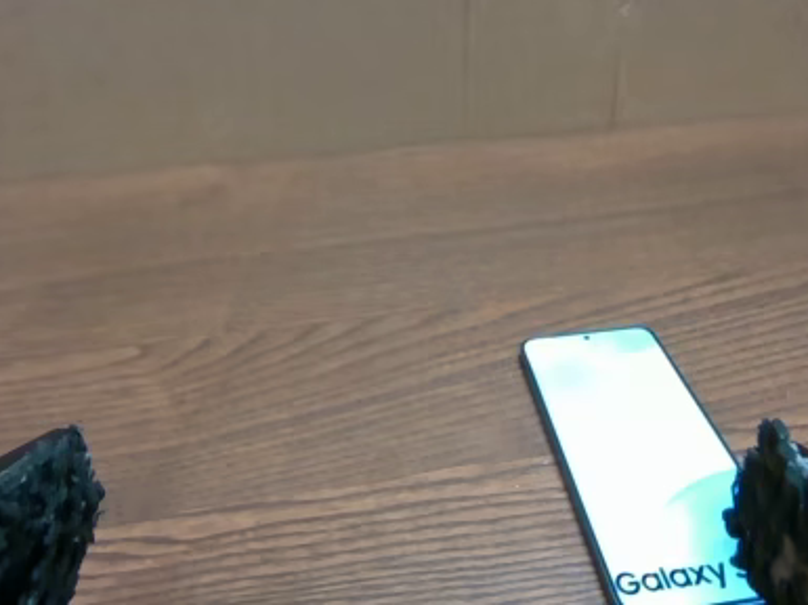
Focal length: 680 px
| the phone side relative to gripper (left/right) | right |
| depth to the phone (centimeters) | 30.2 |
